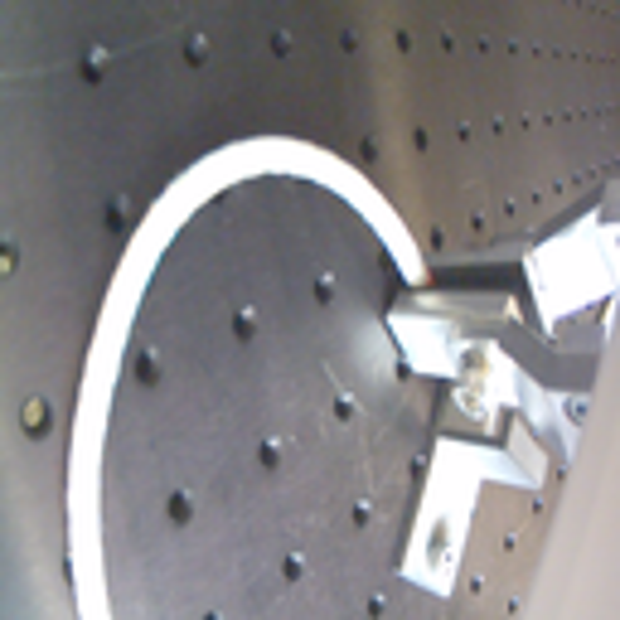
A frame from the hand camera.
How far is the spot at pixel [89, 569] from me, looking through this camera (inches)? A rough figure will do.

Maybe 4 in.

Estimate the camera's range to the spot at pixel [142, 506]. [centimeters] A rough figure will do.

10 cm, roughly.

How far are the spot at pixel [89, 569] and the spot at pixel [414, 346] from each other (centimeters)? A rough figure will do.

It comes to 9 cm.

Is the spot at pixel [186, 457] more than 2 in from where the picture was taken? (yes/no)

yes

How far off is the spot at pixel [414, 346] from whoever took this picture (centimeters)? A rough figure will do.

Roughly 14 cm from the viewpoint.

